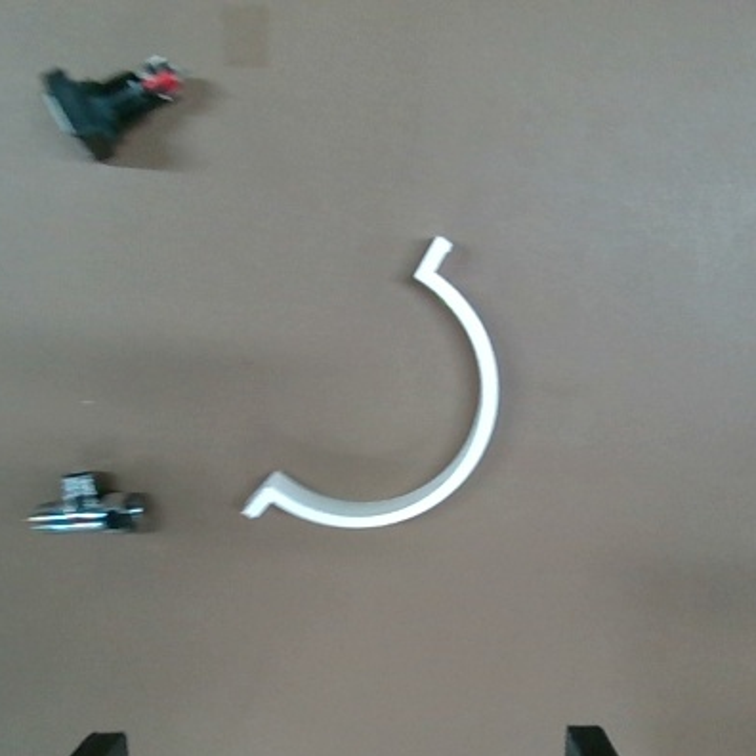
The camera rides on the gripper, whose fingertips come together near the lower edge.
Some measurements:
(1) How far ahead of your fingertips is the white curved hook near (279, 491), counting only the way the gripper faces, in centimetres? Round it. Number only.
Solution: 28
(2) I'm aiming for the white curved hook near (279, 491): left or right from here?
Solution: left
